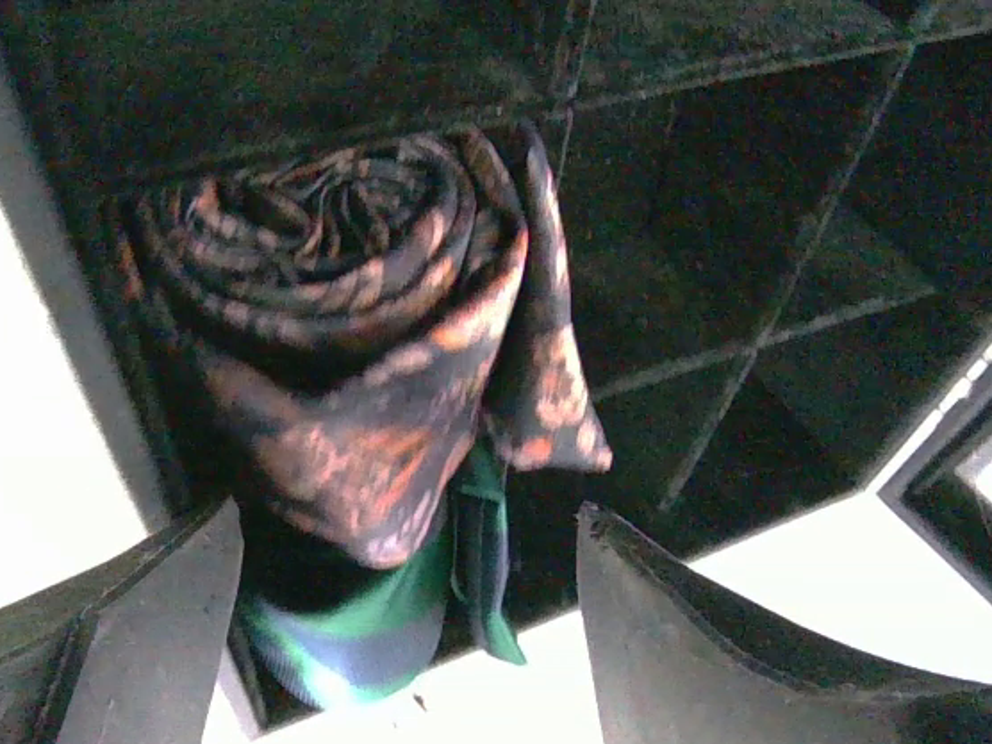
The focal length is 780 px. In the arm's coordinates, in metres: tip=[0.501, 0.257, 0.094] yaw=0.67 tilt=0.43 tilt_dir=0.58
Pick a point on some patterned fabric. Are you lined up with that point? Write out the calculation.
Patterned fabric: pixel (336, 275)
Spot straight below the gripper: (401, 521)
Gap right in the image: about -0.002 m
Gap up in the image: about 0.050 m
Image right, in the arm's axes = (cos(yaw), sin(yaw)) = (cos(0.67), sin(0.67)) = (0.784, 0.621)
Image up, in the arm's axes = (-sin(yaw), cos(yaw)) = (-0.621, 0.784)
Move = gap right * image right + gap up * image up = -0.002 * (0.784, 0.621) + 0.050 * (-0.621, 0.784) = (-0.033, 0.038) m
New position = tip + move = (0.501, 0.257) + (-0.033, 0.038) = (0.468, 0.295) m
Length of the move = sqrt((-0.033)^2 + 0.038^2) = 0.050 m
Lined up (within 0.02 m)? 0.050 >= 0.02, so no
